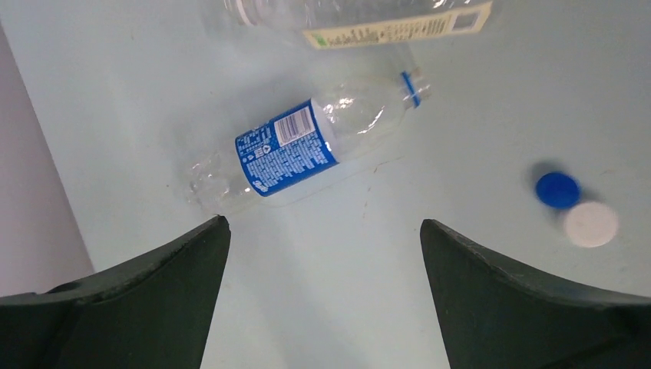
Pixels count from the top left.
Question: In a swap of the bottle at <340, 124> and the white cap at <590, 222>, is the white cap at <590, 222>'s trip across the image toward the right or left?
Answer: left

Question: Counting items across the picture from one side, which side, right or left, should you count from for the bottle at <340, 124> to be counted after the white cap at <590, 222>?
Answer: right

Question: If the items were numbered upward starting from the bottom of the picture, which of the white cap at <590, 222> or the bottle at <340, 124> gets the larger number?
Answer: the bottle

